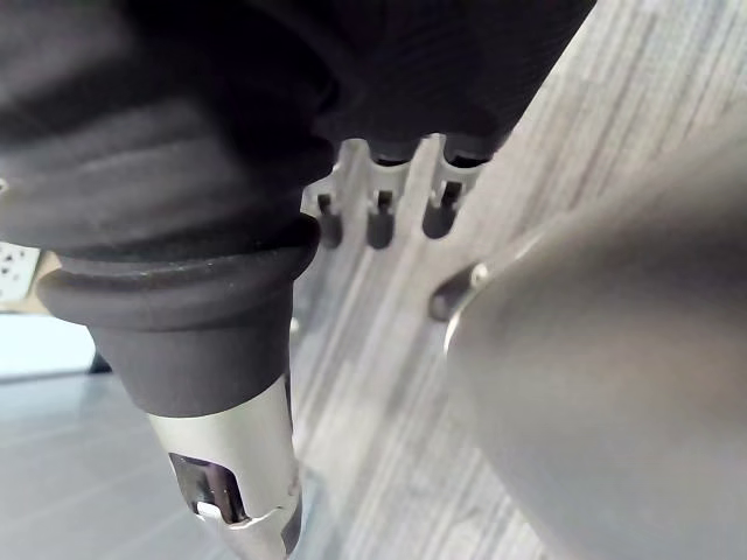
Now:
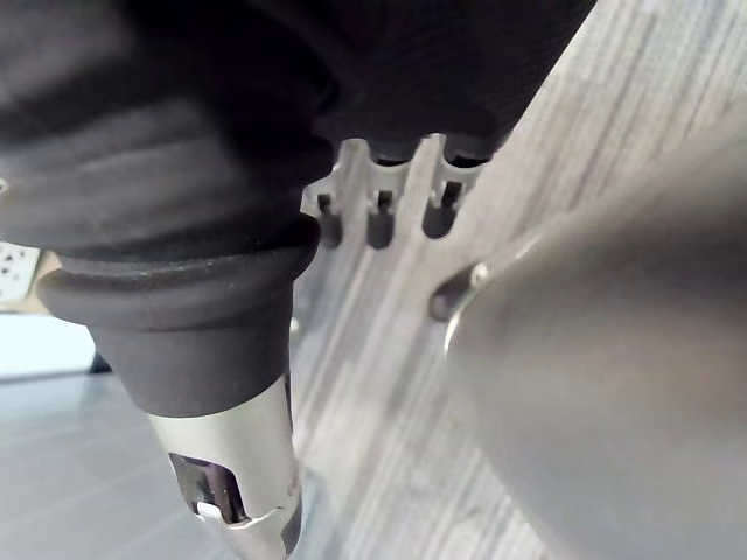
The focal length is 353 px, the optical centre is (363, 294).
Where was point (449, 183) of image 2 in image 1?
on the gripper
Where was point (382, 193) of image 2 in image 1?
on the gripper
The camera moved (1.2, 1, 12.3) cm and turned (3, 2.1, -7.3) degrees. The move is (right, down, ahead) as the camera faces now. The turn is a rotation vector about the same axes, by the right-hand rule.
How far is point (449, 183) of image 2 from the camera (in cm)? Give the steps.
Same point in image 1: it moves with the camera, so can't triangulate
Depth by eye ≈ 15.1 cm
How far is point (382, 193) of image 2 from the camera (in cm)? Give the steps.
Same point in image 1: it moves with the camera, so can't triangulate
Depth by eye ≈ 17.3 cm
